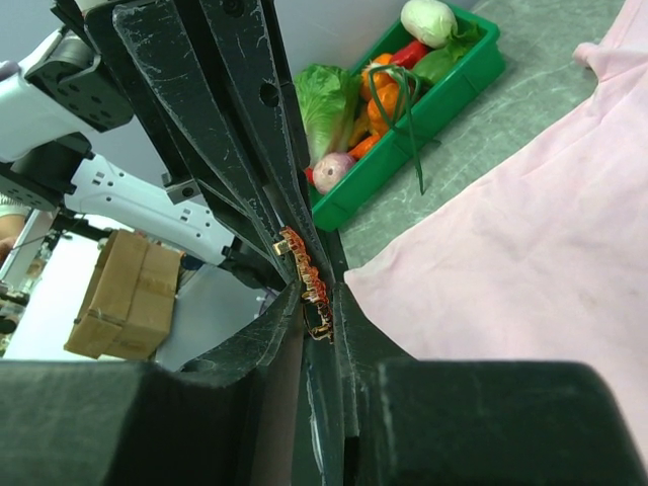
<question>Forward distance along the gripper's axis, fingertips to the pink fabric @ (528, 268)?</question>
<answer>Roughly 5.6 in.</answer>
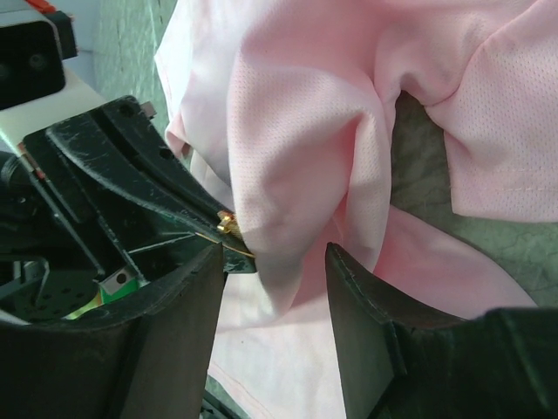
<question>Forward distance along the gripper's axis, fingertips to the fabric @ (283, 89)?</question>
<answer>Roughly 1.6 in.</answer>
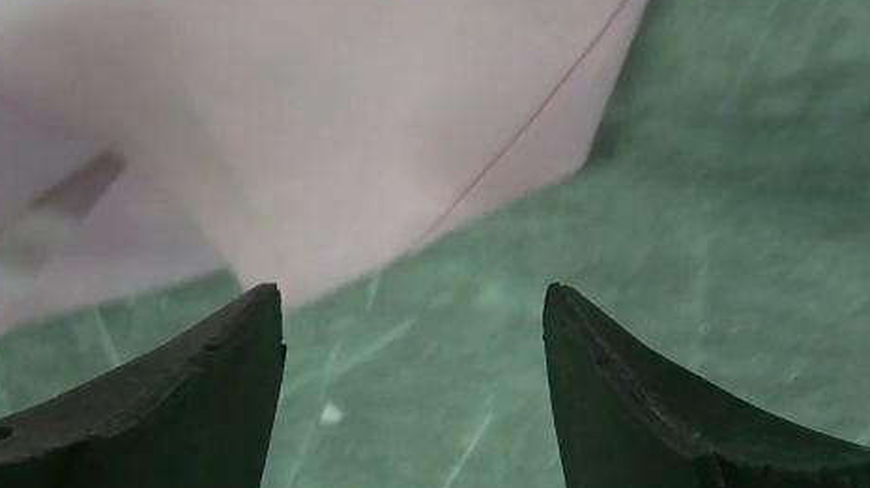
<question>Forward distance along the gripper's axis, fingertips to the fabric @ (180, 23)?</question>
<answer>Roughly 3.4 in.</answer>
